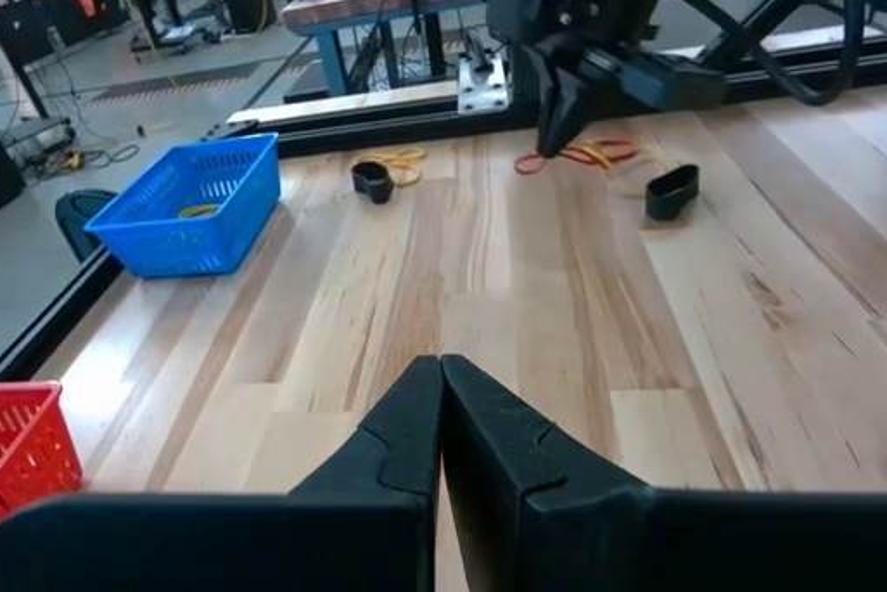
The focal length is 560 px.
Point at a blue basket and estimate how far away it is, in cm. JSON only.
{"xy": [210, 173], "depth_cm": 53.6}
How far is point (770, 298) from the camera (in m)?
0.308
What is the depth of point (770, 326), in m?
0.292
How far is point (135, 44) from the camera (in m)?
5.389
